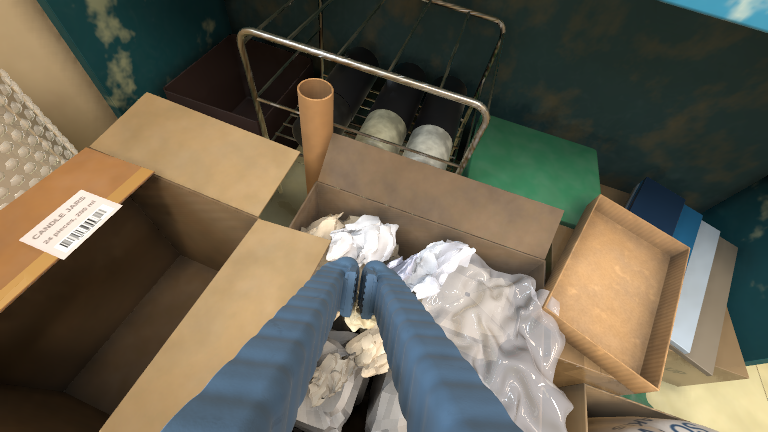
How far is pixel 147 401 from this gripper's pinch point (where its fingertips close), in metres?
0.244

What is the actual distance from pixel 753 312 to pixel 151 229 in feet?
4.420

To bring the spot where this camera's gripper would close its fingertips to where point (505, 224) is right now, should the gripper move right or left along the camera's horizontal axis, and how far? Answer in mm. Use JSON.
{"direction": "right", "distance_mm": 233}

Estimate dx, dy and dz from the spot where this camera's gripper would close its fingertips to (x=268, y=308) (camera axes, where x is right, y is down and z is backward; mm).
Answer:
(-110, 42, -75)

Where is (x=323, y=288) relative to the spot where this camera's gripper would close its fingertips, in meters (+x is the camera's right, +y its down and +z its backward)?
(-0.016, -0.017, 0.087)

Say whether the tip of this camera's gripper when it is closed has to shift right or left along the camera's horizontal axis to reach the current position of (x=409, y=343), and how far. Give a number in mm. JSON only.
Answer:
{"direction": "right", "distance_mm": 34}

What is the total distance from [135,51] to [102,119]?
17.7 cm

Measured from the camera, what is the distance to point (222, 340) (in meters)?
0.351

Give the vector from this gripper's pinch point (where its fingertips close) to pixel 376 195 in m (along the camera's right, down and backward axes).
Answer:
(0.010, -0.101, -0.276)

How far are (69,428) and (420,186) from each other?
611mm

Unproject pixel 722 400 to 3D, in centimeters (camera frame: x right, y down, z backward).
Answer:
(81.2, 44.2, -77.0)

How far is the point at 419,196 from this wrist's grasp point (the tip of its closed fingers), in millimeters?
300

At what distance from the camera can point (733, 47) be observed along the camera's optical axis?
2.100ft

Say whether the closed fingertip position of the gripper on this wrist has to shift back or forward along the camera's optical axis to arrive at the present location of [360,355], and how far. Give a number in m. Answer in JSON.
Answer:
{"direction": "forward", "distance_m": 0.165}

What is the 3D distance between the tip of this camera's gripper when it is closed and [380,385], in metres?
0.315

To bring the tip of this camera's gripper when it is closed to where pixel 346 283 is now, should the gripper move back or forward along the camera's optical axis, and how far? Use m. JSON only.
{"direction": "back", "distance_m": 0.034}

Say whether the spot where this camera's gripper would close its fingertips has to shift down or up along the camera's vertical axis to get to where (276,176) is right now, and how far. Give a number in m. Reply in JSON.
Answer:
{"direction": "up", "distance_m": 0.124}

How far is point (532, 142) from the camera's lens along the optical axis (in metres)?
0.727

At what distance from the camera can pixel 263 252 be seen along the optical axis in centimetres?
41.7

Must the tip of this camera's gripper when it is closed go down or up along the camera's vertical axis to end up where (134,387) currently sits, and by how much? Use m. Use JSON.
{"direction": "down", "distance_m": 0.110}
